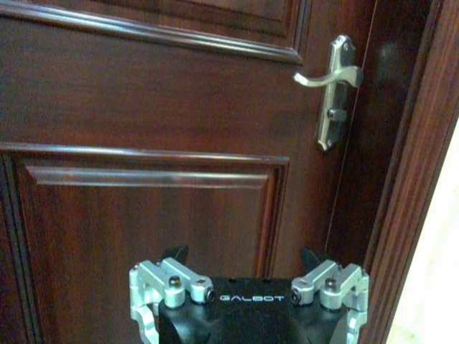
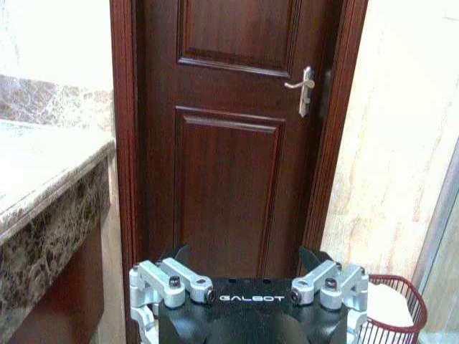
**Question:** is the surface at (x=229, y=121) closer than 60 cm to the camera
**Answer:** no

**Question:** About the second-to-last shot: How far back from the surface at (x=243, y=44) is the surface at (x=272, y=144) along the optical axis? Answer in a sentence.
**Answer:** The additional distance from the camera to the surface at (x=272, y=144), beyond the surface at (x=243, y=44), is 5.4 cm.

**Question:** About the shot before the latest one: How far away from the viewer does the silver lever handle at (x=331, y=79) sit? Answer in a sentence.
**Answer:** The silver lever handle at (x=331, y=79) lies at roughly 34.5 cm from the camera.

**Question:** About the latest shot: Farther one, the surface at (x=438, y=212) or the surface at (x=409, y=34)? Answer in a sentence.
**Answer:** As for the surface at (x=438, y=212) and the surface at (x=409, y=34), the farther away is the surface at (x=438, y=212).

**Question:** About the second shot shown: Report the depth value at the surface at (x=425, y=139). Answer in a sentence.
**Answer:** The surface at (x=425, y=139) lies at roughly 87.6 cm from the camera.

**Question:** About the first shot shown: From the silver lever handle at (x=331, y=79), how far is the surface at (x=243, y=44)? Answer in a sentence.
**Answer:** As the crow flies, the silver lever handle at (x=331, y=79) to the surface at (x=243, y=44) is 13.7 cm.

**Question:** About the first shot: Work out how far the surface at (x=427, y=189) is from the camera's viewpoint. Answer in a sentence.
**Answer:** The estimated depth of the surface at (x=427, y=189) from the camera is 35.3 cm.

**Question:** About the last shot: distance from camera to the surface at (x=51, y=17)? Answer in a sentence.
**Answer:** In camera coordinates, the surface at (x=51, y=17) has a depth of 71.2 cm.

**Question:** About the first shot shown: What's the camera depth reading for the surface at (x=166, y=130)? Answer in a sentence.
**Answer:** Judging by eye, the surface at (x=166, y=130) is 36.0 cm from the camera.

